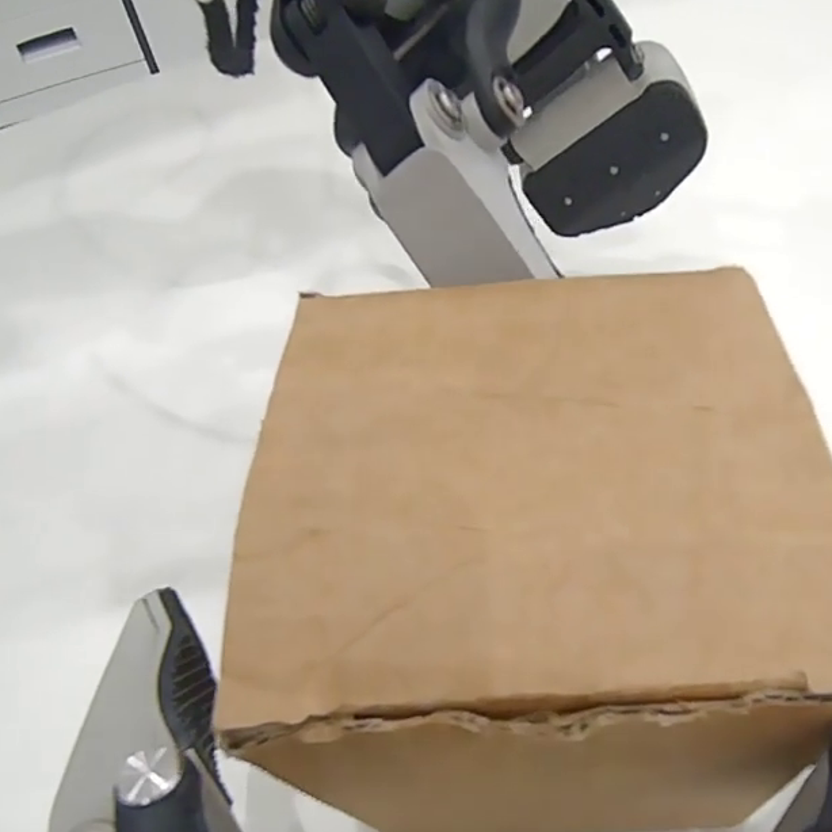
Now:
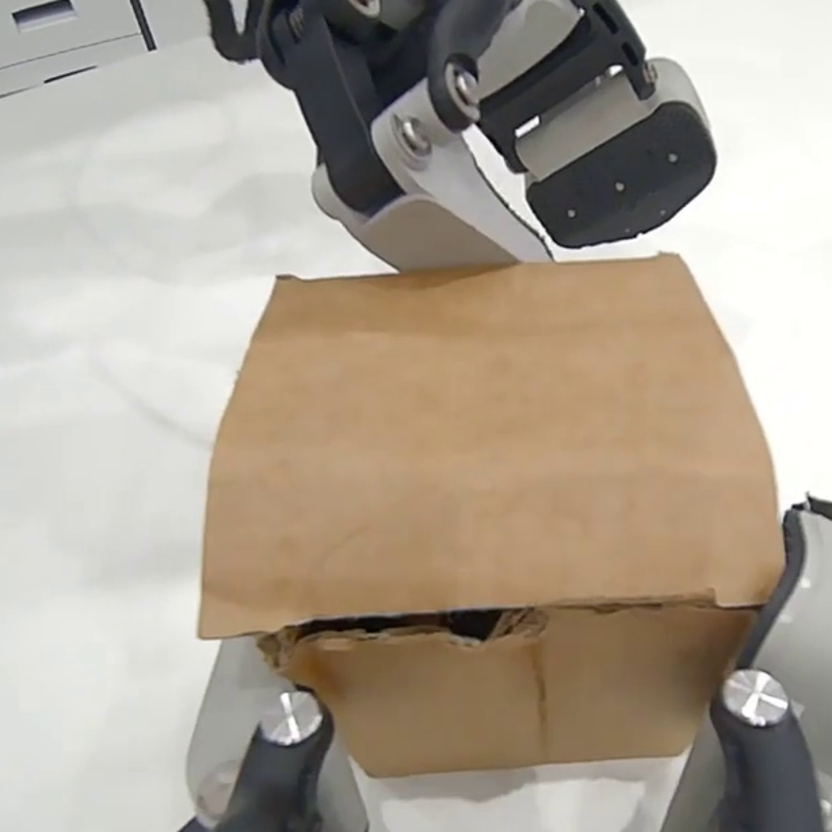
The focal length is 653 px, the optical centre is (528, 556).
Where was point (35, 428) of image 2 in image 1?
[71, 449]
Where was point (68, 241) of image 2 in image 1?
[93, 260]
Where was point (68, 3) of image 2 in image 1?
[71, 32]
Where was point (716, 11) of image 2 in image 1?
[729, 4]
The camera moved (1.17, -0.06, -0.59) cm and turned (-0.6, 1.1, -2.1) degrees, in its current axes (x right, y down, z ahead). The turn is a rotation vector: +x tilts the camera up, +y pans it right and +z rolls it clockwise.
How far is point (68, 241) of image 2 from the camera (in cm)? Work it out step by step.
Same point in image 1: (93, 260)
Lens distortion: too large to triangulate
Depth ≈ 26.9 cm
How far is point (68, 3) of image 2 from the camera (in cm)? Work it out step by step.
Same point in image 1: (71, 32)
Lens distortion: too large to triangulate
Depth ≈ 125.5 cm
